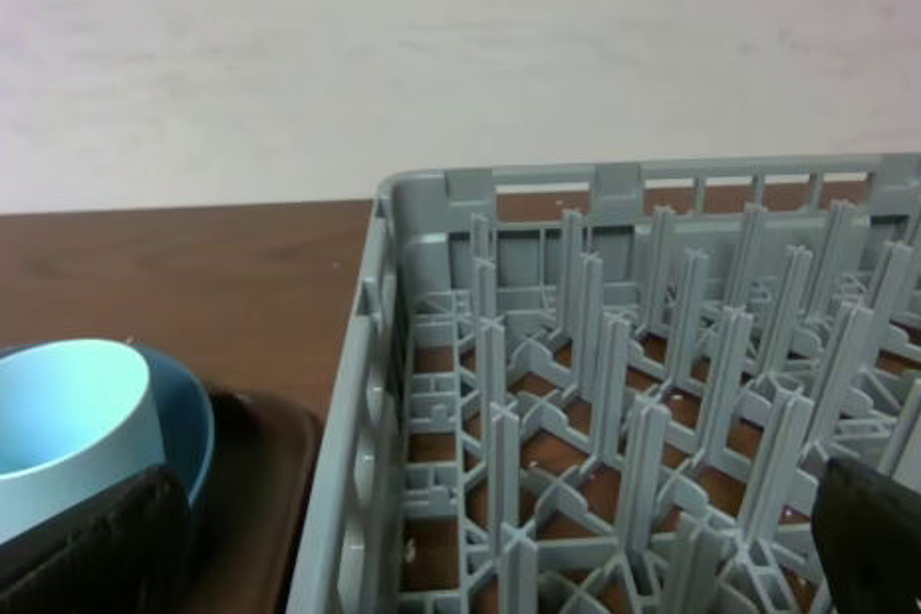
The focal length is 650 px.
the light blue cup at (40, 432) along-axis distance ahead of gripper (mm): 145
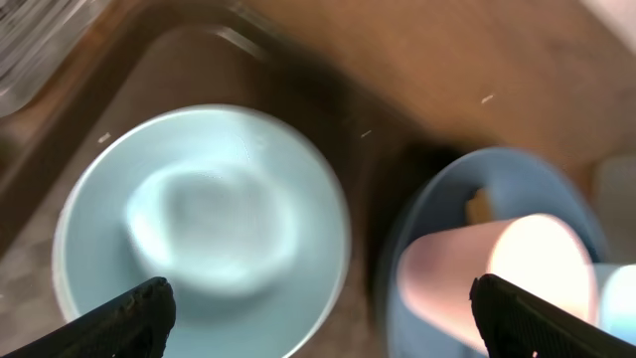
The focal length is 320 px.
the light blue cup at (206, 207) along-axis distance ahead of gripper (mm): 85
